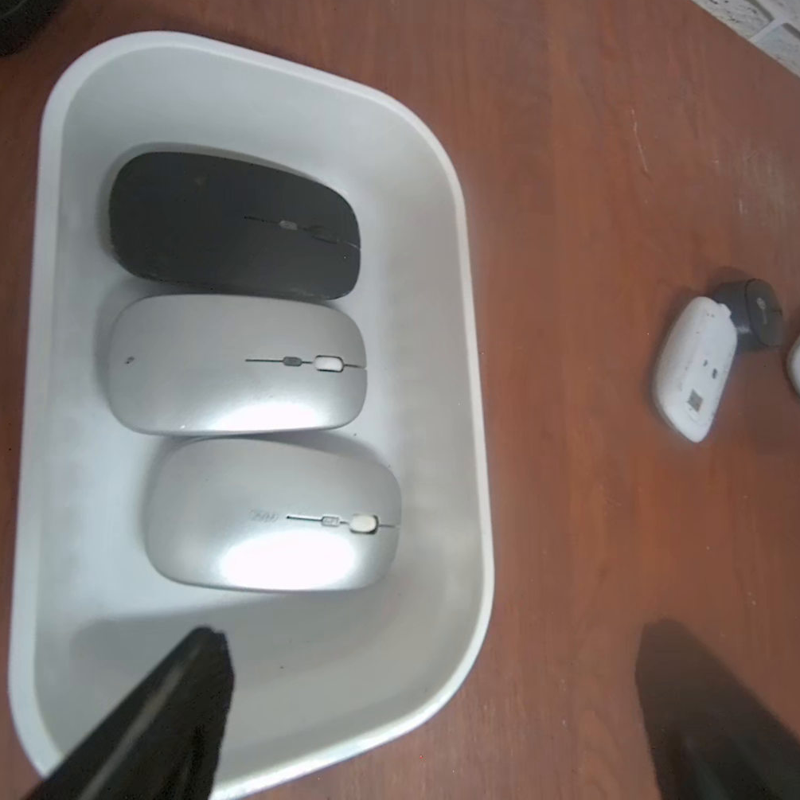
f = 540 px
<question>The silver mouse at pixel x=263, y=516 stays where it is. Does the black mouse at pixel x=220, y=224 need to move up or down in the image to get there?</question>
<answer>down</answer>
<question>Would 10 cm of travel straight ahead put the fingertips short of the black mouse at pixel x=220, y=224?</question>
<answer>yes</answer>
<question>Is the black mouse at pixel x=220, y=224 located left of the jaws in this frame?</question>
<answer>yes</answer>
